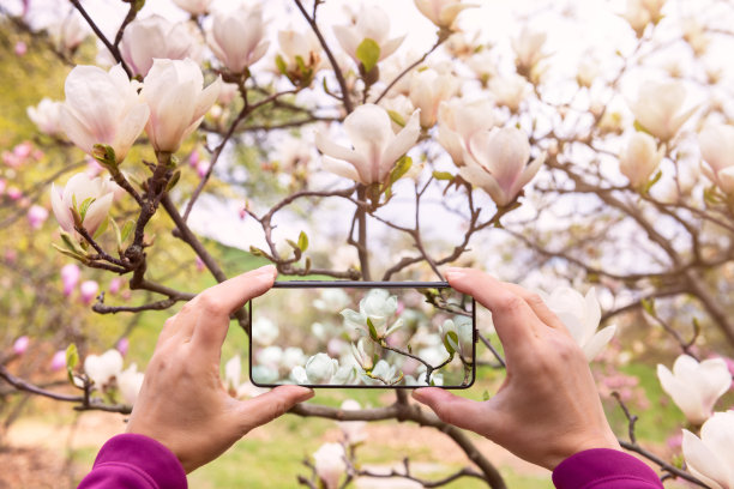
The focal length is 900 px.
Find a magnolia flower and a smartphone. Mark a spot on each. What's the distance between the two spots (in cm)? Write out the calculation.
Magnolia flower: at (368, 145), depth ≈ 75.1 cm
Smartphone: at (364, 336), depth ≈ 74.1 cm
Gap across the image ≈ 15.8 cm
Depth gap = 75.1 - 74.1 = 1.0 cm
Straight-line distance = √(gap across the image² + depth gap²) = √(15.8² + 1.0²) = 15.8 cm
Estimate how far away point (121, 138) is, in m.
0.67
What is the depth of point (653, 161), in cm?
88.0
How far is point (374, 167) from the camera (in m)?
0.77
